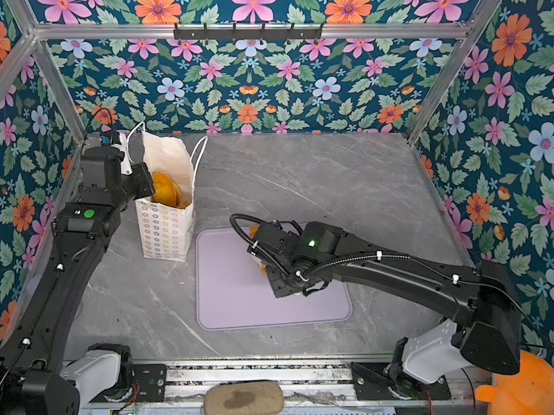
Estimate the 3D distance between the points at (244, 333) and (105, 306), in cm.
35.1
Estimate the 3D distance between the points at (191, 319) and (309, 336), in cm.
28.5
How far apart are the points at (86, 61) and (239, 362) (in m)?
0.925
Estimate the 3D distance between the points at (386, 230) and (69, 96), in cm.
107.4
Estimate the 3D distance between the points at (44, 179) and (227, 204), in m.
0.567
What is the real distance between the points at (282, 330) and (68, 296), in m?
0.543
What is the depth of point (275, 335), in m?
0.824
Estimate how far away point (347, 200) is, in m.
1.071
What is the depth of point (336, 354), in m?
0.809
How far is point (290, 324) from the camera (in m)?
0.828
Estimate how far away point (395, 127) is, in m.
1.246
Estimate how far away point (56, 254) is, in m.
0.489
